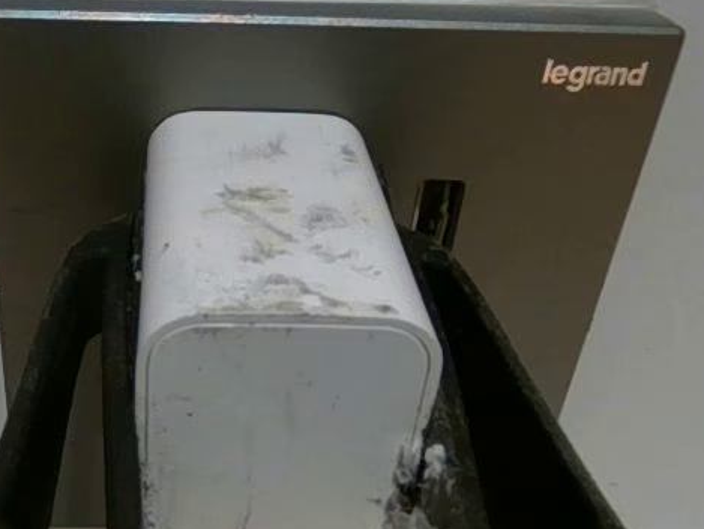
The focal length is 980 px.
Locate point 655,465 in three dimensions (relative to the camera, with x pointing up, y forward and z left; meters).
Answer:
(-0.034, 0.175, -0.050)

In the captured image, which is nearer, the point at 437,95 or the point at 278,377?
the point at 278,377

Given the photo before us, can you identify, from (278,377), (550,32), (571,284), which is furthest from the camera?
(571,284)

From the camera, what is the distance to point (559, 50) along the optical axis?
122mm

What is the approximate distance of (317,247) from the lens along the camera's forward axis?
0.101 metres

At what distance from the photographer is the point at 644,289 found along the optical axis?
15.4 cm

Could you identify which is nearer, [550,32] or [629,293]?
[550,32]

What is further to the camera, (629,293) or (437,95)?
(629,293)

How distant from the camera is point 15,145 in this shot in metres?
0.116

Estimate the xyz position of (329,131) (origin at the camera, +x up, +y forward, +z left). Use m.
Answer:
(0.016, 0.117, 0.003)

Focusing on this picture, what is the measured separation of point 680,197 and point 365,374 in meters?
0.068

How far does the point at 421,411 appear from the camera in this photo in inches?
4.02

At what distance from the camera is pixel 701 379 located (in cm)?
16.6

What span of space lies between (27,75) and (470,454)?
0.065 metres

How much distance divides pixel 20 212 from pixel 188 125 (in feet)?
0.085

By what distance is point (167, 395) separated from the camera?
9.6 centimetres

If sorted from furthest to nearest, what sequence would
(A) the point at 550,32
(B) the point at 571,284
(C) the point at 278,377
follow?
(B) the point at 571,284, (A) the point at 550,32, (C) the point at 278,377

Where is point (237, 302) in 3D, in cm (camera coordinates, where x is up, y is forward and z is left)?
(-0.4, 9.3, 1.1)

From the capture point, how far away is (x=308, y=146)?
0.115 meters

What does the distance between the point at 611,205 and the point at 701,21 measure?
25 mm

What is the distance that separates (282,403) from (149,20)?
0.153 feet

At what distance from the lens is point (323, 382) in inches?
3.87

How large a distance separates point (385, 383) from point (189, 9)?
0.160 feet
